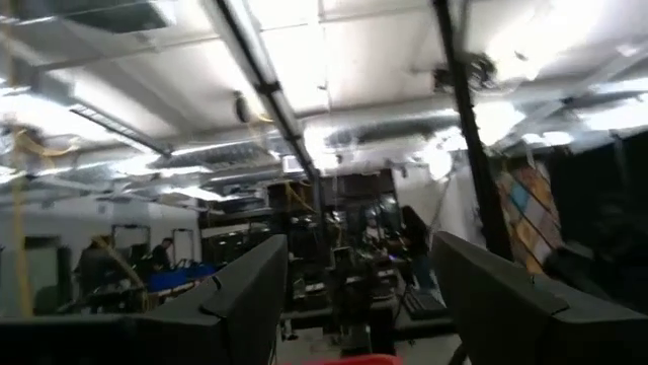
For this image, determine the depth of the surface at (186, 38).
Roughly 276.9 cm.

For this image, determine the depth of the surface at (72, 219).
Roughly 479.1 cm.

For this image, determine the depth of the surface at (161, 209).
Roughly 530.5 cm.

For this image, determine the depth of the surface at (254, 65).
Roughly 194.1 cm.

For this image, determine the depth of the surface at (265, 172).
Roughly 536.3 cm.

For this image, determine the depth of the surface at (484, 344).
Roughly 7.6 cm.

